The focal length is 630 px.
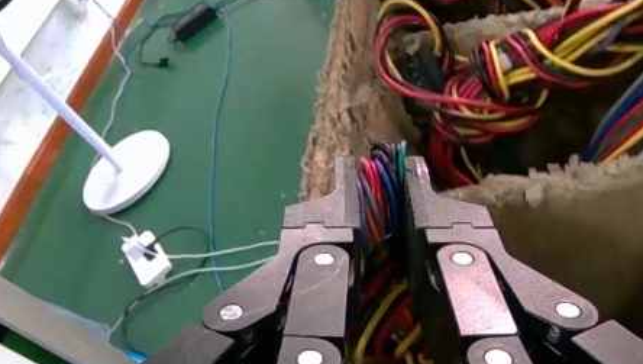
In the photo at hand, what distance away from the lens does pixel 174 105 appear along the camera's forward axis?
2.400 m

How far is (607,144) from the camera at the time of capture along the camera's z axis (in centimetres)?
18.0

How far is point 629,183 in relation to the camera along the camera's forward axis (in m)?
0.168

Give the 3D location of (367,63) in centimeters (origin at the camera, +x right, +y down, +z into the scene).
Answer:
(1.6, -4.2, 22.3)

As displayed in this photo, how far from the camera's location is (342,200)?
142mm

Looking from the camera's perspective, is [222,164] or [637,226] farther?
[222,164]

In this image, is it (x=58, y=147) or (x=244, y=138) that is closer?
(x=244, y=138)

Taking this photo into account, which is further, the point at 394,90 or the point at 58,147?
the point at 58,147

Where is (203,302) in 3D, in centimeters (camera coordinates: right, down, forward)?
(-31.3, 31.9, 169.2)

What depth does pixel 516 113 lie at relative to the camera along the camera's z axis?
0.209 m

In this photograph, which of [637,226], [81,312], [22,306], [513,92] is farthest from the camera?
[81,312]

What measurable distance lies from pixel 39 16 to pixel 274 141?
4.298ft

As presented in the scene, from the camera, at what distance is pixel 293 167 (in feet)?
6.051

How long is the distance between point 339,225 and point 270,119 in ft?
6.369

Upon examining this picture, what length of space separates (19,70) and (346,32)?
1991mm

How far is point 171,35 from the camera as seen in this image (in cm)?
275.9

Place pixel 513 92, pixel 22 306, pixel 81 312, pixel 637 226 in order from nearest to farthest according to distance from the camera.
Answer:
pixel 637 226
pixel 513 92
pixel 22 306
pixel 81 312

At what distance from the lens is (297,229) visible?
13.1 centimetres

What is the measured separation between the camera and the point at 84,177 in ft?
7.775

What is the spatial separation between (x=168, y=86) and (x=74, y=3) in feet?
2.308

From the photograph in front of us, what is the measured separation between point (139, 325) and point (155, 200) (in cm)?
46.2

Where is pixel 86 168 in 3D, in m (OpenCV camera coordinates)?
(-0.890, -0.050, 2.409)

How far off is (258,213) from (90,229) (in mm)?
699
